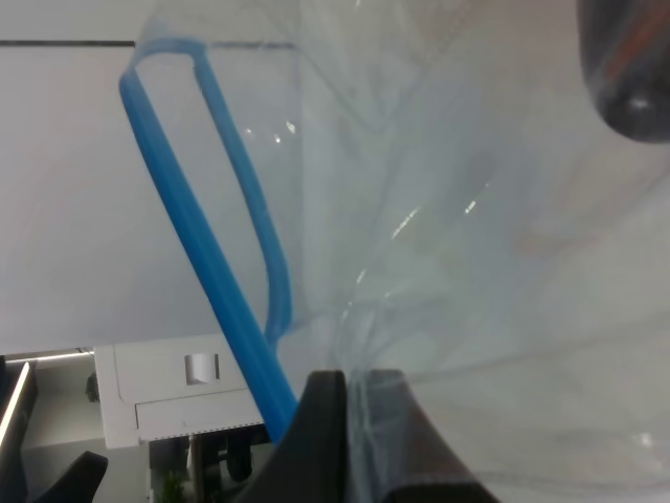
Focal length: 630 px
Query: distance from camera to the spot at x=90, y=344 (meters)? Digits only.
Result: 0.972
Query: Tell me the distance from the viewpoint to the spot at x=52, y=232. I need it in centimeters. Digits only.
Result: 88.2
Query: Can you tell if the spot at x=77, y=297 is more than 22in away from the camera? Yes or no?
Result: Yes.
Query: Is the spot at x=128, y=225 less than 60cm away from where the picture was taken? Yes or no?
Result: No.
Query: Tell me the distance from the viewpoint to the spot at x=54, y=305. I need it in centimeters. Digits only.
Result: 92.9
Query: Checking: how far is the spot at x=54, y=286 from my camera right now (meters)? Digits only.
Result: 0.917
